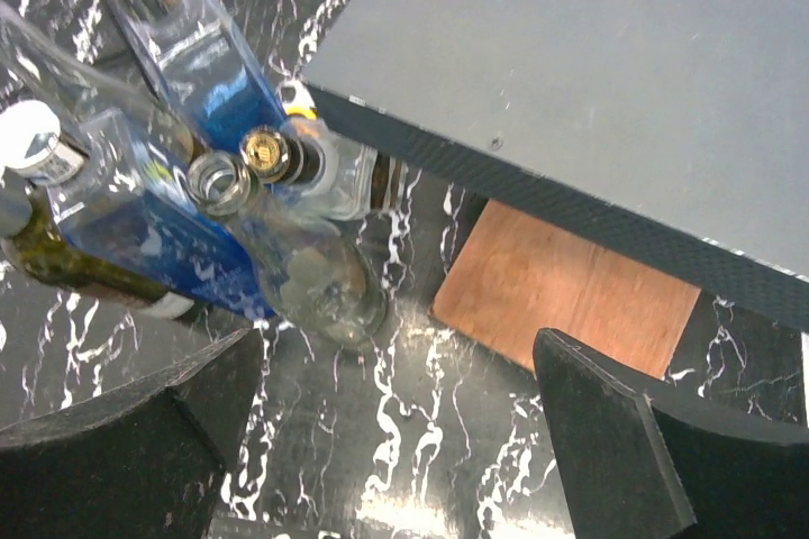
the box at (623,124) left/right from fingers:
8.8 centimeters to the right
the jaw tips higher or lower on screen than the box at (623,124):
lower
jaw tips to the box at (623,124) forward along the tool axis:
8.3 centimeters
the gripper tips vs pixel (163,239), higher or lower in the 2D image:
lower
